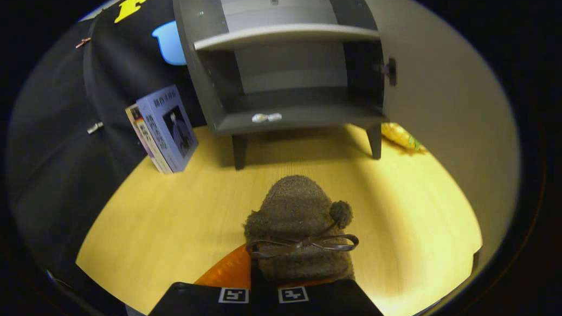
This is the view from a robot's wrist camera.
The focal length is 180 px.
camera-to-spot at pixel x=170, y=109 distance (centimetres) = 31.5
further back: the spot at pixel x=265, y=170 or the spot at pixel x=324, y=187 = spot at pixel x=265, y=170
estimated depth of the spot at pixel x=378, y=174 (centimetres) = 27.8
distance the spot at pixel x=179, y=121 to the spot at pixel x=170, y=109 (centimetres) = 4.4
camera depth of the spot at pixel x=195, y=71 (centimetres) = 19.5
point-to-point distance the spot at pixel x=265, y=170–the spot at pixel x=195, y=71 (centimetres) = 22.5
